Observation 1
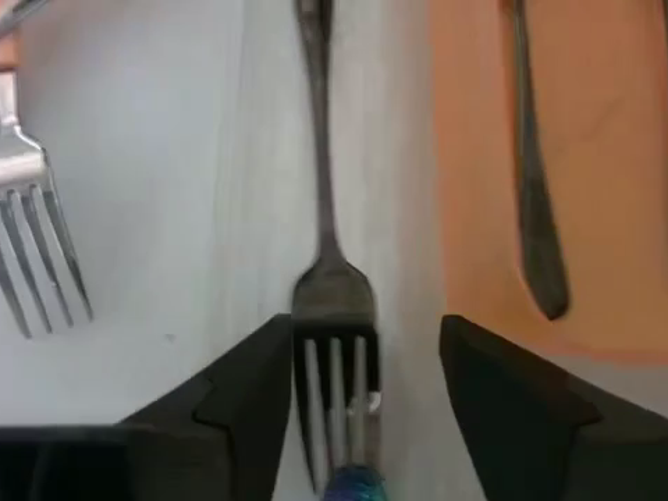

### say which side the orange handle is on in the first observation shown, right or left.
Left

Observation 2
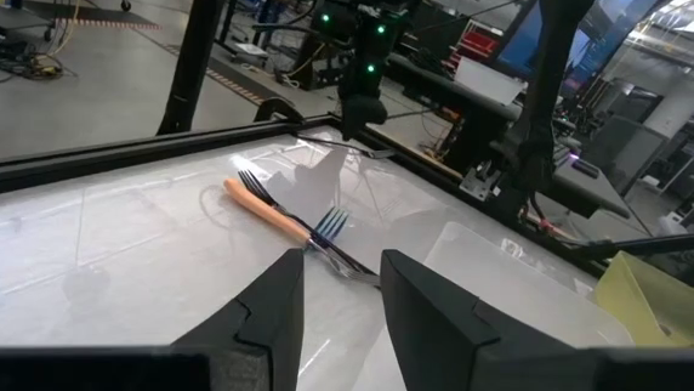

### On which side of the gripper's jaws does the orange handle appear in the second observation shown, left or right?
Left

